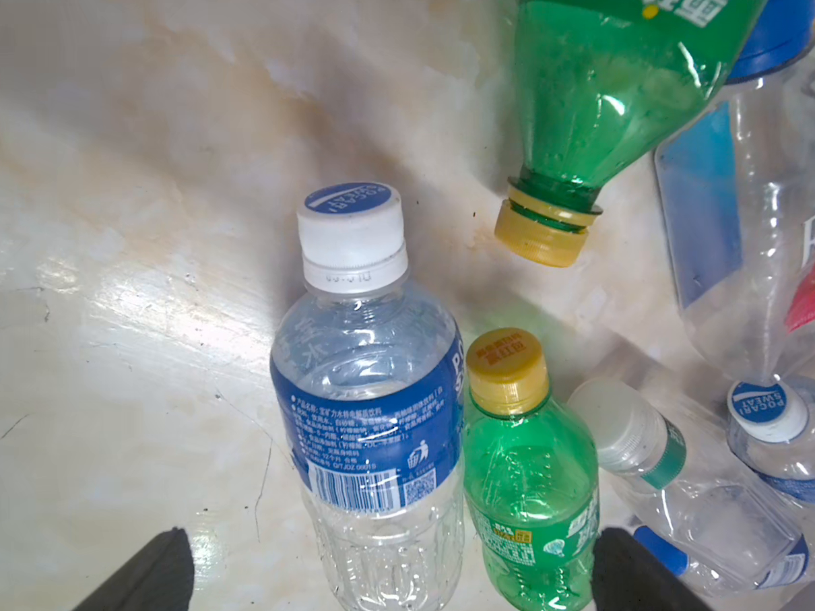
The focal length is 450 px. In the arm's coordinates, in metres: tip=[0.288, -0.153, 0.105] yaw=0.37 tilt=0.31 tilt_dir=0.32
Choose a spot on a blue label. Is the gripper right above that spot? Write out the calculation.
Blue label: pixel (374, 451)
Spot straight below the gripper: (340, 429)
Gap right in the picture ≈ 0.009 m
Gap up in the picture ≈ -0.008 m
Picture right, in the arm's axes = (cos(yaw), sin(yaw)) = (cos(0.37), sin(0.37)) = (0.932, 0.362)
Picture up, in the arm's axes = (-sin(yaw), cos(yaw)) = (-0.362, 0.932)
Move = gap right × picture right + gap up × picture up = 0.009 × (0.932, 0.362) + (-0.008) × (-0.362, 0.932) = (0.011, -0.004) m
Target = tip + move = (0.288, -0.153) + (0.011, -0.004) = (0.299, -0.157) m
Distance to move = √(0.011² + (-0.004)²) = 0.012 m
Lined up (within 0.02 m)? 0.012 < 0.02, so yes
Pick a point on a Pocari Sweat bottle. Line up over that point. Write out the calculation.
Pocari Sweat bottle: pixel (369, 361)
Spot straight below the gripper: (340, 429)
Gap right in the picture ≈ 0.011 m
Gap up in the picture ≈ 0.015 m
Picture right, in the arm's axes = (cos(yaw), sin(yaw)) = (cos(0.37), sin(0.37)) = (0.932, 0.362)
Picture up, in the arm's axes = (-sin(yaw), cos(yaw)) = (-0.362, 0.932)
Move = gap right × picture right + gap up × picture up = 0.011 × (0.932, 0.362) + 0.015 × (-0.362, 0.932) = (0.005, 0.018) m
Target = tip + move = (0.288, -0.153) + (0.005, 0.018) = (0.293, -0.135) m
Distance to move = √(0.005² + 0.018²) = 0.019 m
Lined up before the move (within 0.02 m)? 0.019 < 0.02, so yes
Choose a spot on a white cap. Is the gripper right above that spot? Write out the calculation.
White cap: pixel (351, 215)
Spot straight below the gripper: (340, 429)
Gap right in the picture ≈ 0.009 m
Gap up in the picture ≈ 0.052 m
Picture right, in the arm's axes = (cos(yaw), sin(yaw)) = (cos(0.37), sin(0.37)) = (0.932, 0.362)
Picture up, in the arm's axes = (-sin(yaw), cos(yaw)) = (-0.362, 0.932)
Move = gap right × picture right + gap up × picture up = 0.009 × (0.932, 0.362) + 0.052 × (-0.362, 0.932) = (-0.010, 0.052) m
Target = tip + move = (0.288, -0.153) + (-0.010, 0.052) = (0.278, -0.101) m
Distance to move = √((-0.010)² + 0.052²) = 0.053 m
Lined up (within 0.02 m)? 0.053 ≥ 0.02, so no
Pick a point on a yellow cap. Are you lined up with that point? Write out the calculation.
Yellow cap: pixel (504, 356)
Spot straight below the gripper: (340, 429)
Gap right in the picture ≈ 0.070 m
Gap up in the picture ≈ -0.009 m (measured in the arm's xy plane; from this camera angle, the point appears above the landing spot)
Picture right, in the arm's axes = (cos(yaw), sin(yaw)) = (cos(0.37), sin(0.37)) = (0.932, 0.362)
Picture up, in the arm's axes = (-sin(yaw), cos(yaw)) = (-0.362, 0.932)
Move = gap right × picture right + gap up × picture up = 0.070 × (0.932, 0.362) + (-0.009) × (-0.362, 0.932) = (0.068, 0.017) m
Target = tip + move = (0.288, -0.153) + (0.068, 0.017) = (0.356, -0.136) m
Distance to move = √(0.068² + 0.017²) = 0.070 m
Lined up (within 0.02 m)? 0.070 ≥ 0.02, so no
